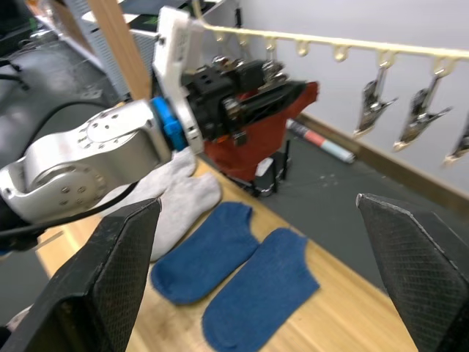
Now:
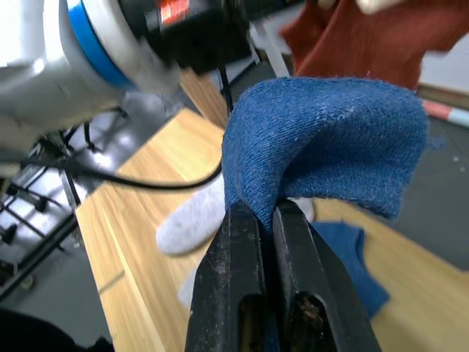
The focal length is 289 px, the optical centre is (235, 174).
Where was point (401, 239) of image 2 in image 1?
[272, 214]
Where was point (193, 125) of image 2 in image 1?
hidden
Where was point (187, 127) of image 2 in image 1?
hidden
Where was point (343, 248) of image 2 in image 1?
[238, 218]
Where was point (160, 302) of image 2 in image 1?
hidden
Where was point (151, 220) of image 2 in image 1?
hidden
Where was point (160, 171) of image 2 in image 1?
hidden
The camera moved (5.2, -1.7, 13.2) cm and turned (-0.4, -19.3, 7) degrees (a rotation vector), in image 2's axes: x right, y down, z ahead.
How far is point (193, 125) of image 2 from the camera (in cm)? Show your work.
Same point in image 1: hidden, so can't triangulate
Estimated depth ≈ 51.3 cm
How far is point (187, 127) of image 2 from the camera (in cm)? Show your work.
Same point in image 1: hidden, so can't triangulate
Estimated depth ≈ 51.9 cm
